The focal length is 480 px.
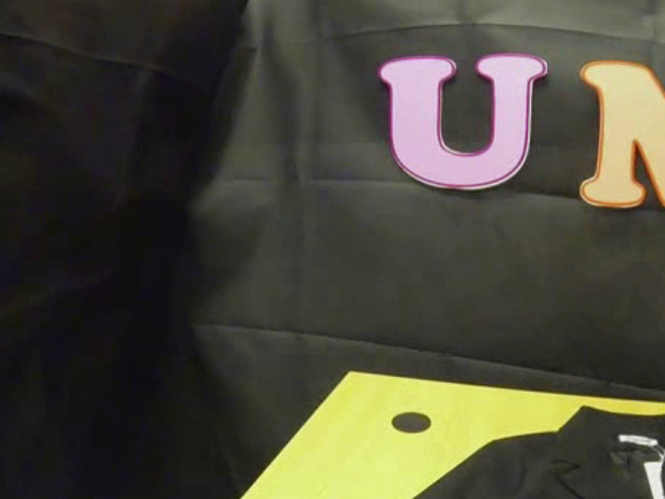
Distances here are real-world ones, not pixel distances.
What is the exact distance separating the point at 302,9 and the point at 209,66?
0.245 metres

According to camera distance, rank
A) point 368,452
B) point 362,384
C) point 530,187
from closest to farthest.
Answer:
point 368,452 < point 362,384 < point 530,187

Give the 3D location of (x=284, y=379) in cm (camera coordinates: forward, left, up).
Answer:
(91.8, 10.3, -29.4)

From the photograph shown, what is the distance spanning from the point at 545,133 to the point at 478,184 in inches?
6.25

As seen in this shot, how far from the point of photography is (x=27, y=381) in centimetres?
49.9

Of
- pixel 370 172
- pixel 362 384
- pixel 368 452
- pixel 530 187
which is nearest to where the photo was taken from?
pixel 368 452

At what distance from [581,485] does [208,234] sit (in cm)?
83.9

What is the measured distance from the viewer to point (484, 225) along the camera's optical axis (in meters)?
0.790

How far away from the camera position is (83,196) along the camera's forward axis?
0.629m

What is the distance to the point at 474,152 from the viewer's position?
794 mm

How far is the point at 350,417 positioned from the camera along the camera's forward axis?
53.6cm

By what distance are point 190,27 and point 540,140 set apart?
702mm

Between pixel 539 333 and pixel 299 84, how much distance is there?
726 millimetres

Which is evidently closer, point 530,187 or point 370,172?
point 530,187

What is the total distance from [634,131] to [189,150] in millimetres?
803

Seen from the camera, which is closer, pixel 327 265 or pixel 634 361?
pixel 634 361

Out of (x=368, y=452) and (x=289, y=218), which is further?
(x=289, y=218)

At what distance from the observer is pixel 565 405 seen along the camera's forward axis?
1.794 ft

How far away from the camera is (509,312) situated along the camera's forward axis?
2.532ft

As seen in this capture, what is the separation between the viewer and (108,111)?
654 mm

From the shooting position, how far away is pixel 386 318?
0.861 m

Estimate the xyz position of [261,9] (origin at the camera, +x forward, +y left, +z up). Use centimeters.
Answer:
(94.7, 19.2, 64.1)

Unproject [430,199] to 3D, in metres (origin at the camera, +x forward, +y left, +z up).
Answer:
(0.833, -0.173, 0.106)
